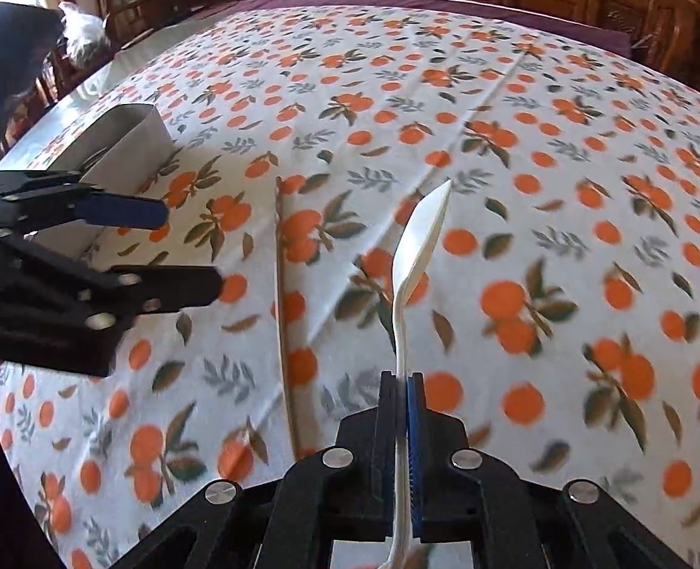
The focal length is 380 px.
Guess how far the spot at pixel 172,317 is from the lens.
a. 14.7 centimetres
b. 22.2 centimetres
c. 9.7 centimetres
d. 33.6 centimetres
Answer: b. 22.2 centimetres
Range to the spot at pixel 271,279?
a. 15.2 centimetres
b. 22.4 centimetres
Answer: b. 22.4 centimetres
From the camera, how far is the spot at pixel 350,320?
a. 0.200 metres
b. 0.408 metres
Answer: a. 0.200 metres
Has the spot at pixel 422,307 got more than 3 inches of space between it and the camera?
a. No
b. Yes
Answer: b. Yes
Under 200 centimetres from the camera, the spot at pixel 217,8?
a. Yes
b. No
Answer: a. Yes
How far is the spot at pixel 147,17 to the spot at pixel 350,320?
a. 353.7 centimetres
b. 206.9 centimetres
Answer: b. 206.9 centimetres
